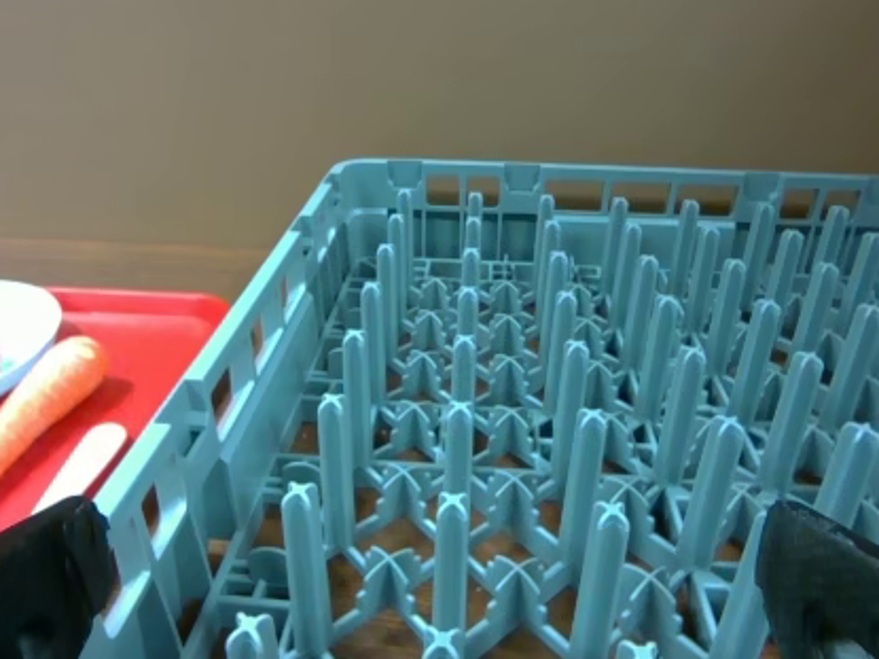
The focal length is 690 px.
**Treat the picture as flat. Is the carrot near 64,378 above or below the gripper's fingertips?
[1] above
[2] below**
[1]

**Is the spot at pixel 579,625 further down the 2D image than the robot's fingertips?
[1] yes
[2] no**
[1]

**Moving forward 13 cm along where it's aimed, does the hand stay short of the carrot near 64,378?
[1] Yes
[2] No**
[1]

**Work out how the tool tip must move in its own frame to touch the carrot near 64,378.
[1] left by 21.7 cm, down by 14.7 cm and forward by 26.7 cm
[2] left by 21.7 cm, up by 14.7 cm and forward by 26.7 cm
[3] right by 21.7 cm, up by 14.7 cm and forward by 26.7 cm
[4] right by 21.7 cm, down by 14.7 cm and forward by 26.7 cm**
[1]

